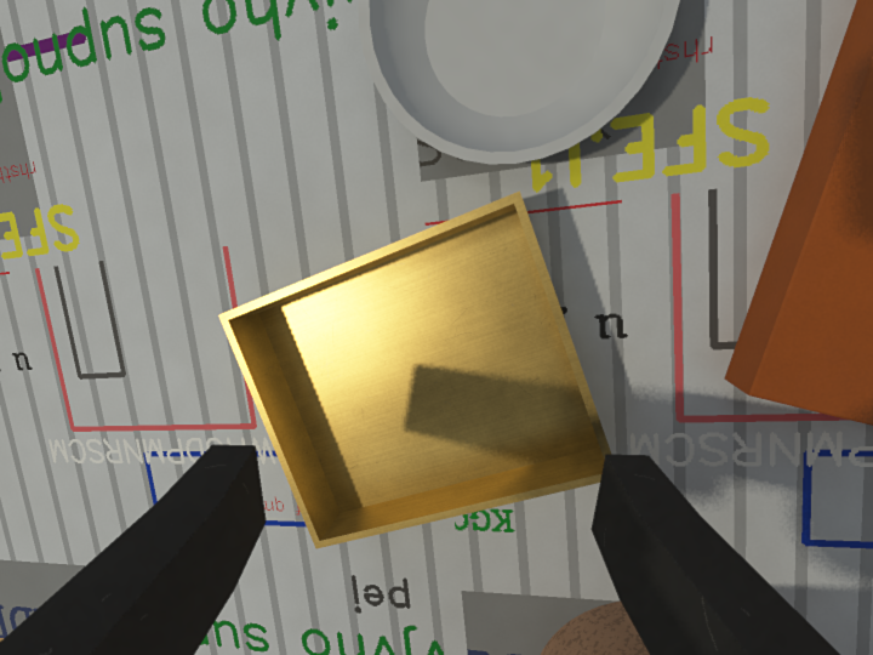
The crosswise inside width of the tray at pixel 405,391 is 76 millimetres.
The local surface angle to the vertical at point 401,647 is 90 degrees.
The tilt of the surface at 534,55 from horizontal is 0 degrees.
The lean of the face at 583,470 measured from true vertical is 0 degrees.
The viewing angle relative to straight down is 15 degrees.
